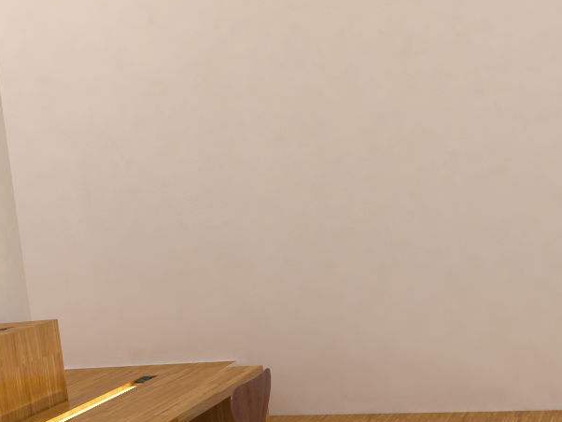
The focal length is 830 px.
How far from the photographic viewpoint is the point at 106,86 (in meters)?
5.78

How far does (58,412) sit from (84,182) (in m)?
2.55

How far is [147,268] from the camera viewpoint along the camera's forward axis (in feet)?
18.9

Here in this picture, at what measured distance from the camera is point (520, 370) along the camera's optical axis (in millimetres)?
4844

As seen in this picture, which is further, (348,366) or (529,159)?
(348,366)

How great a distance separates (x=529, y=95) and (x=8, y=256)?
2.99 m

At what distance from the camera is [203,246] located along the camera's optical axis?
557 cm

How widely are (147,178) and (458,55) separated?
224 centimetres

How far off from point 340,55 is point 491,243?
146 centimetres

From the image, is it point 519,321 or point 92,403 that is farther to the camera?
point 519,321

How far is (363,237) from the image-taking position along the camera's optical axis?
5.15 m

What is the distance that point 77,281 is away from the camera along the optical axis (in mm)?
5976

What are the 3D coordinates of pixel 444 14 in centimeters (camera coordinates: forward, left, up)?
(487, -96, 115)

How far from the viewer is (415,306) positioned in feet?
16.6

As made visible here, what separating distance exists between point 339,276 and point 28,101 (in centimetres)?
267

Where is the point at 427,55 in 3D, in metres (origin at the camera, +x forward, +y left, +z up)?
(4.93, -0.87, 0.92)

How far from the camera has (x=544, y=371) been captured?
15.7 feet

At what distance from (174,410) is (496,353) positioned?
2.26 meters

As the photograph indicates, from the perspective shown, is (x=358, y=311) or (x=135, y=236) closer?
(x=358, y=311)

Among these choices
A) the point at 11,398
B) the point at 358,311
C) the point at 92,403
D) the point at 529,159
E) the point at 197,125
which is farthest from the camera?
the point at 197,125

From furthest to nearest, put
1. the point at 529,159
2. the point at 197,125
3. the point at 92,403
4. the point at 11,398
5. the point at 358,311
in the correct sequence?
the point at 197,125, the point at 358,311, the point at 529,159, the point at 92,403, the point at 11,398

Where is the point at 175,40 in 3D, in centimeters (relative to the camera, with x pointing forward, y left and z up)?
(555, 71, 115)

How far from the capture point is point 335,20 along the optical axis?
5.12 meters
